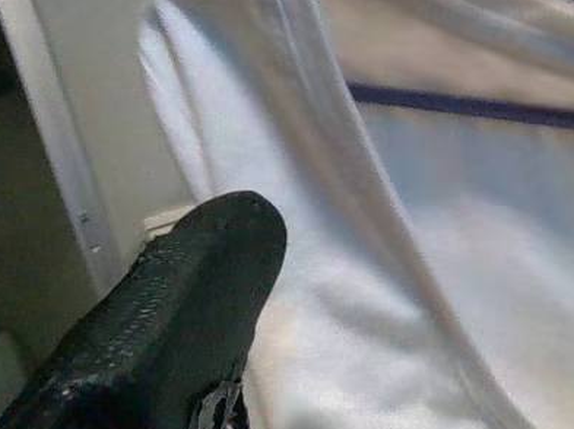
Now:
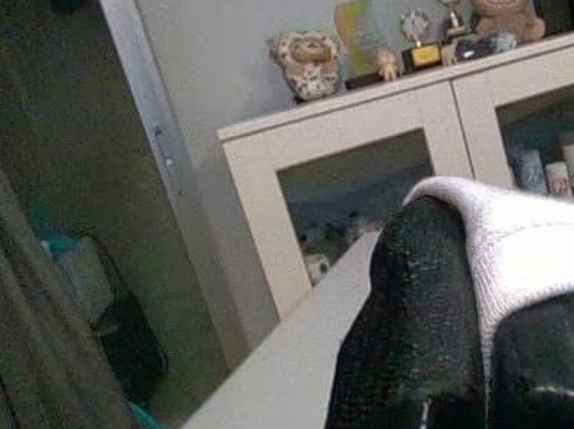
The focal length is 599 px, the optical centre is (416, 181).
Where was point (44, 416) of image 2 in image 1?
out of view
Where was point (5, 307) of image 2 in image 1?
out of view
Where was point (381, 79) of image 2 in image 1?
hidden
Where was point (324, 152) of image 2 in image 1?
hidden
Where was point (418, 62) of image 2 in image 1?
hidden
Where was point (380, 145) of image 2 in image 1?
hidden
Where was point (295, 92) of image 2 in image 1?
hidden
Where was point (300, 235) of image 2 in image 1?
hidden
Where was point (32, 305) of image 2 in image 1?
out of view
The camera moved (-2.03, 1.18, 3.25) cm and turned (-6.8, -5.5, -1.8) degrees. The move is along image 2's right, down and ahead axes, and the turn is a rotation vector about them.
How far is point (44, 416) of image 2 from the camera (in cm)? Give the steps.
In image 1: out of view, so can't triangulate
Depth: about 104.0 cm
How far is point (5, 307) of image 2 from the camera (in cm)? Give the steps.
In image 1: out of view, so can't triangulate
Depth: about 101.6 cm
